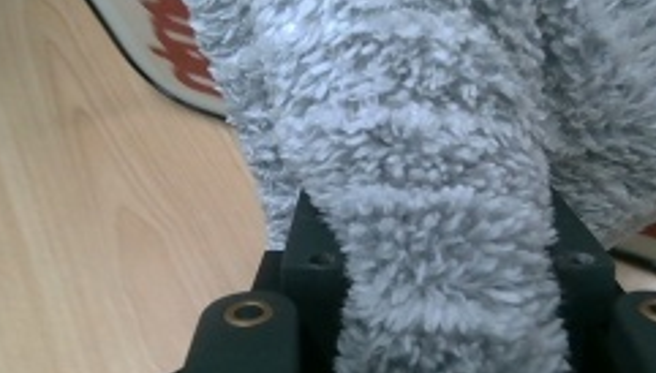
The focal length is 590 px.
<question>Could you estimate how far the point at x=257, y=69 is from the camera, in centimeters?</question>
<answer>8.9</answer>
<question>Could you estimate how far the point at x=624, y=189 is from the camera, in centimeters?</question>
<answer>9.4</answer>
<question>Could you estimate how far the point at x=178, y=61 is from the camera, in centimeters?</question>
<answer>20.9</answer>
<question>Could you estimate how far the point at x=292, y=112 is from the camera, in centimeters?</question>
<answer>8.1</answer>
